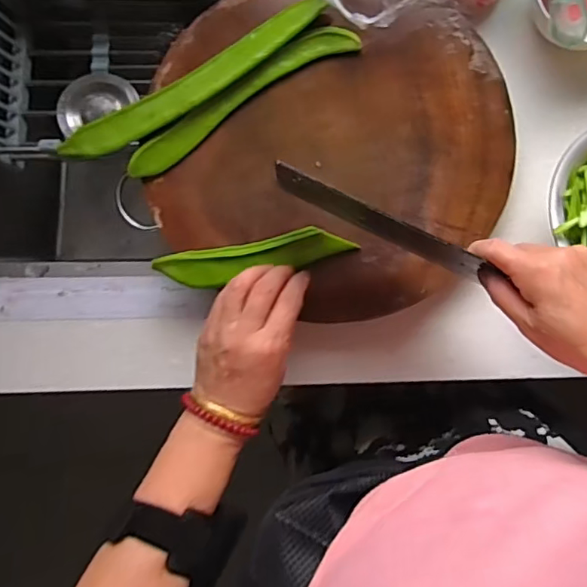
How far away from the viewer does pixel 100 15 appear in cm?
58.2

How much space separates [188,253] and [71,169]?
33.2cm

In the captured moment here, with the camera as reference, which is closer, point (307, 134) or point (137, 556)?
point (137, 556)

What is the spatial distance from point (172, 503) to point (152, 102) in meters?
0.31

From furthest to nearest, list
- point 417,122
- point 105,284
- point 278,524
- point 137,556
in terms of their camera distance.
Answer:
point 105,284 > point 417,122 > point 278,524 > point 137,556

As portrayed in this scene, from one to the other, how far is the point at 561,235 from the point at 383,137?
0.18m

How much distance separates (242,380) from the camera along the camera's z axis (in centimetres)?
42.0

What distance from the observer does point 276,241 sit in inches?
18.31

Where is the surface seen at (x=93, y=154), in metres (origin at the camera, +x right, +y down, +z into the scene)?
(-0.173, -0.126, 0.479)

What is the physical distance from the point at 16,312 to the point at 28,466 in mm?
1889

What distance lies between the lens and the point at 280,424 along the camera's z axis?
107.8 centimetres

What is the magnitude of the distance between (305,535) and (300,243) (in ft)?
0.71

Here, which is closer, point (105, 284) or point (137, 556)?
point (137, 556)

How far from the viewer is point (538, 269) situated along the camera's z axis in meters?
0.33

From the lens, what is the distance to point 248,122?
0.47m

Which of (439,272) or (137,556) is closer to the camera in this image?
(137,556)

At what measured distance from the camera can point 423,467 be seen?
0.41m

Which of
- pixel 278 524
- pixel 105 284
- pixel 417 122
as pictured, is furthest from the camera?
pixel 105 284

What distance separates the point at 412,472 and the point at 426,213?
21.1cm

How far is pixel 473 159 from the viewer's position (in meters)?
0.46

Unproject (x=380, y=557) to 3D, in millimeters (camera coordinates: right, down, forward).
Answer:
(50, 138, 313)

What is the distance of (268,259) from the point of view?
0.47m

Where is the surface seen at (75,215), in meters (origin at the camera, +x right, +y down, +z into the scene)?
(-0.276, -0.109, 0.722)
